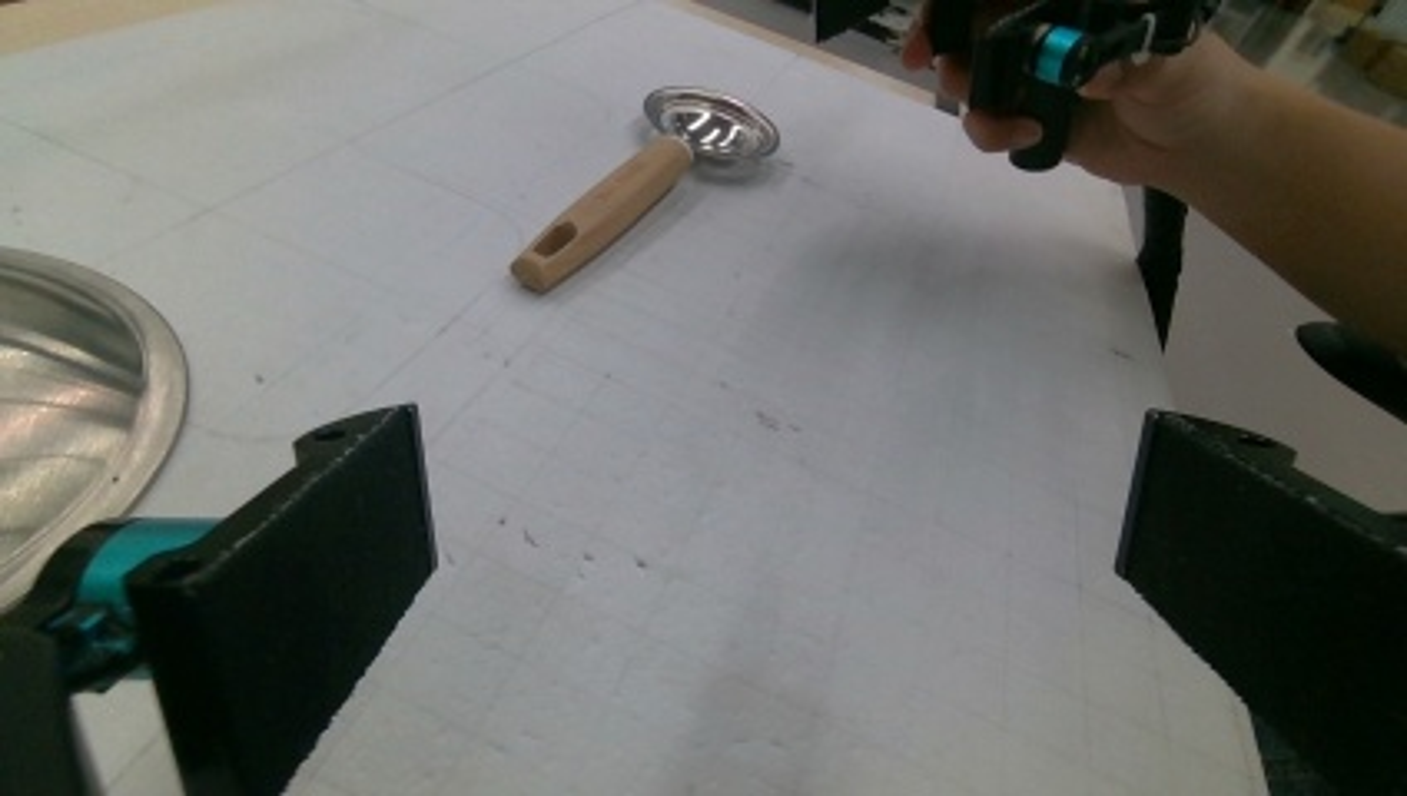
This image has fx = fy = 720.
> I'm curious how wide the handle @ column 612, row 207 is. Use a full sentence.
A grasp on the handle @ column 612, row 207 requires a jaw opening of about 2.1 cm.
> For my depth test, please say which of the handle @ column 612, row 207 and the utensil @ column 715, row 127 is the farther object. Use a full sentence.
Of the handle @ column 612, row 207 and the utensil @ column 715, row 127, the one with the larger depth is the utensil.
